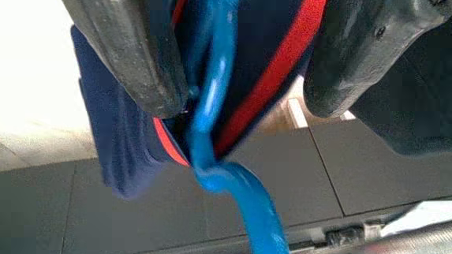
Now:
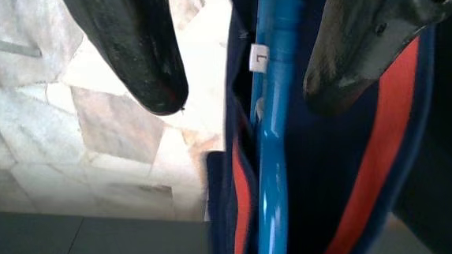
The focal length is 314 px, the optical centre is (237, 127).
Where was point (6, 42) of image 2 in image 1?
out of view
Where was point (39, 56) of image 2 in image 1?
out of view
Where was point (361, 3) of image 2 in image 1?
on the gripper
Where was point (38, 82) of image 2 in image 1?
out of view
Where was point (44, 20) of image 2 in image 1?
out of view
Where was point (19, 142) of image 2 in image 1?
out of view
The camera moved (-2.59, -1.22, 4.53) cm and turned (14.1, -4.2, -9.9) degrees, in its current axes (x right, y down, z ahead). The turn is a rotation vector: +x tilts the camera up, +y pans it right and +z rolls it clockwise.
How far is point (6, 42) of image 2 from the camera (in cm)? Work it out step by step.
Same point in image 1: out of view, so can't triangulate
Depth by eye ≈ 87.1 cm
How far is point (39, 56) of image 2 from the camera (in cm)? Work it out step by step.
Same point in image 1: out of view, so can't triangulate
Depth by eye ≈ 89.3 cm
